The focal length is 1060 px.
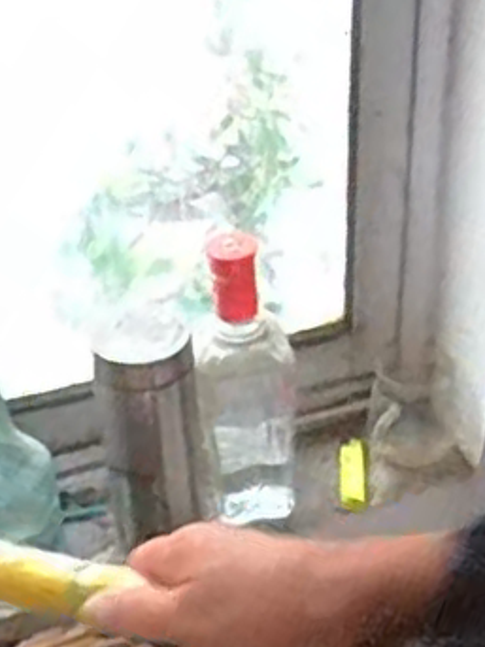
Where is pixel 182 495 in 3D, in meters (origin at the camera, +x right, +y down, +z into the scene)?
(-0.044, 0.127, 0.781)

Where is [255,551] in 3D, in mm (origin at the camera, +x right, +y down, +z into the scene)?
(6, 97, 444)

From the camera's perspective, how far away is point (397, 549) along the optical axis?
423 millimetres

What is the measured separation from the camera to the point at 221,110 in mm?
1108

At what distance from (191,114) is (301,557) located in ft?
2.560

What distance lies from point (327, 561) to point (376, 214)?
1.395 ft

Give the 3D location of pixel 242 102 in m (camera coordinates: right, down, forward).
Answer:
(0.002, -0.219, 1.077)

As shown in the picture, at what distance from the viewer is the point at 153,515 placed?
0.776 metres

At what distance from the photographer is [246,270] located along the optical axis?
2.317ft

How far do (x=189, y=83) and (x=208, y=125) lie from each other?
0.053m

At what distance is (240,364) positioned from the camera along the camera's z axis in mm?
746

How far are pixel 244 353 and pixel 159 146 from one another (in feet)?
1.631

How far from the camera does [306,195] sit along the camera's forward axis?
1083 mm

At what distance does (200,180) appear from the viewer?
1107 millimetres

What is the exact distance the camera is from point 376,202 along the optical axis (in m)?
0.805

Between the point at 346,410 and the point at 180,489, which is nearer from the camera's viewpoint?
the point at 180,489

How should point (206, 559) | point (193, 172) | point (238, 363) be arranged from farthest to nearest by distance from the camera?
1. point (193, 172)
2. point (238, 363)
3. point (206, 559)

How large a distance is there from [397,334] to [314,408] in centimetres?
9.2

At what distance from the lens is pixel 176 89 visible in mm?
1168

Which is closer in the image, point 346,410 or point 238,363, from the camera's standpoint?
point 238,363

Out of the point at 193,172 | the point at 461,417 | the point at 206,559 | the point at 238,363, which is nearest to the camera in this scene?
the point at 206,559

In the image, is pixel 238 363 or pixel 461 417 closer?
pixel 238 363

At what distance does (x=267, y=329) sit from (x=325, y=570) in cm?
32.7
